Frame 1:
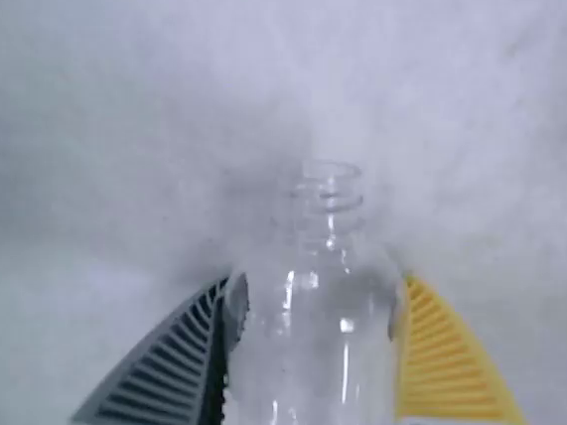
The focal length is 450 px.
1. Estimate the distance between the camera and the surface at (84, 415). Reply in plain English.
Relative to the camera, the surface at (84, 415) sits at a depth of 9.4 cm.
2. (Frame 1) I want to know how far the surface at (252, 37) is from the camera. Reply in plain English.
The depth of the surface at (252, 37) is 10.8 cm.
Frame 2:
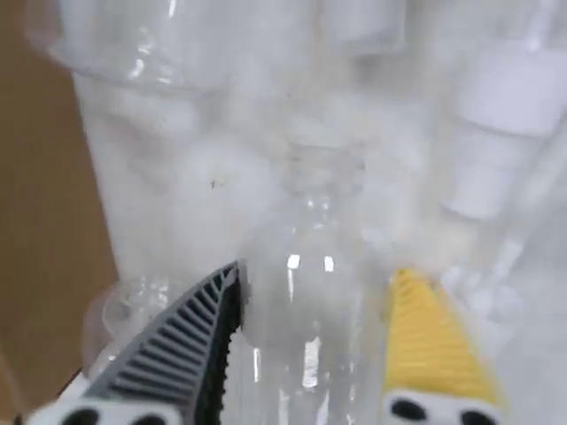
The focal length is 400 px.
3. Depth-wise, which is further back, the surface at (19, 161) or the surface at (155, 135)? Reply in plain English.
Comparing how far the surface at (19, 161) and the surface at (155, 135) are from the camera, the farther is the surface at (155, 135).
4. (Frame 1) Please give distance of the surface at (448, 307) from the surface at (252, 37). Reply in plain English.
A string stretched from the surface at (448, 307) to the surface at (252, 37) would measure 9.1 cm.
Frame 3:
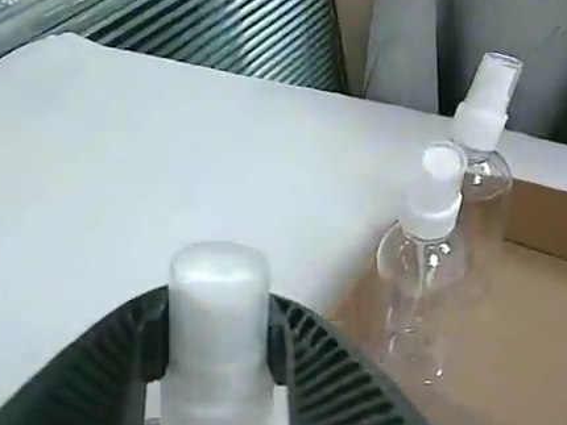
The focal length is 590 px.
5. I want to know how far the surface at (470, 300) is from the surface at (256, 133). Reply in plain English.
The vector from the surface at (470, 300) to the surface at (256, 133) has a length of 23.5 cm.
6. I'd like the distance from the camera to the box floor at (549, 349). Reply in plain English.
The camera depth at the box floor at (549, 349) is 32.5 cm.
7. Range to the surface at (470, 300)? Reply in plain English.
The surface at (470, 300) lies at roughly 35.4 cm from the camera.
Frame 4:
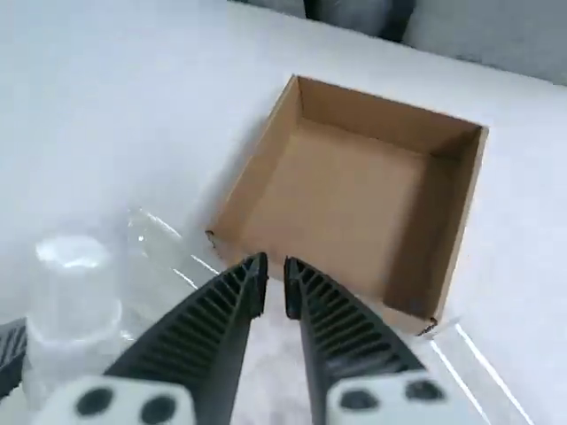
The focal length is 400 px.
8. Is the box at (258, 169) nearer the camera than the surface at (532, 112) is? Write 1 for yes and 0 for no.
1
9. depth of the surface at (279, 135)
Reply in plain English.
The camera sees the surface at (279, 135) at a depth of 32.7 cm.
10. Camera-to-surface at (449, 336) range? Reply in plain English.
The surface at (449, 336) is at a depth of 27.7 cm.
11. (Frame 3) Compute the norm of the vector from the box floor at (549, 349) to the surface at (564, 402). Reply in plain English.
From the box floor at (549, 349) to the surface at (564, 402) it is 3.1 cm.
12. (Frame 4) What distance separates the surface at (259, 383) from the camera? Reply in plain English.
The range from the camera to the surface at (259, 383) is 26.8 cm.
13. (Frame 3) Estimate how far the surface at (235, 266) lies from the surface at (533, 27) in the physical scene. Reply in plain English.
The surface at (533, 27) and the surface at (235, 266) sit about 38.5 cm from each other.
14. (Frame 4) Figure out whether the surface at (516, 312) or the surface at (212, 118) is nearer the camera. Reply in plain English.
Of the surface at (212, 118) and the surface at (516, 312), the camera is closer to the surface at (516, 312).
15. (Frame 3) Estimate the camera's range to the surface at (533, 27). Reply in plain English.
The range from the camera to the surface at (533, 27) is 43.3 cm.
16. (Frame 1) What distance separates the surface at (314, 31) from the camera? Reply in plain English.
The z-distance from the camera to the surface at (314, 31) is 10.7 cm.
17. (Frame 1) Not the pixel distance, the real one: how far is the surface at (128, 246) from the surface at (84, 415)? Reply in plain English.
The 3D distance between the surface at (128, 246) and the surface at (84, 415) comes to 4.7 cm.
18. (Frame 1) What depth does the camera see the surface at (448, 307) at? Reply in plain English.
By my estimate, the surface at (448, 307) is 12.9 cm from the camera.
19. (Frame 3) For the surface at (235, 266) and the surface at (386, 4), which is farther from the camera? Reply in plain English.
Ranking the surface at (235, 266) and the surface at (386, 4) by depth, the farther comes out as the surface at (386, 4).
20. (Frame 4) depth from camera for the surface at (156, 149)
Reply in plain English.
The surface at (156, 149) sits 35.5 cm from the camera.
